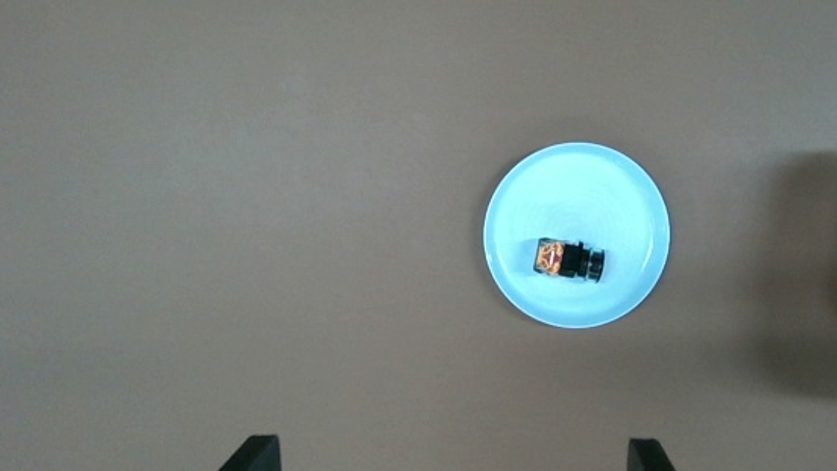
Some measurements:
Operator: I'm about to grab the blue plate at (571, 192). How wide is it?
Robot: roughly 7.3 inches
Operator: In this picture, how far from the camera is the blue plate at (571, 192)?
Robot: Roughly 23.6 inches from the viewpoint.
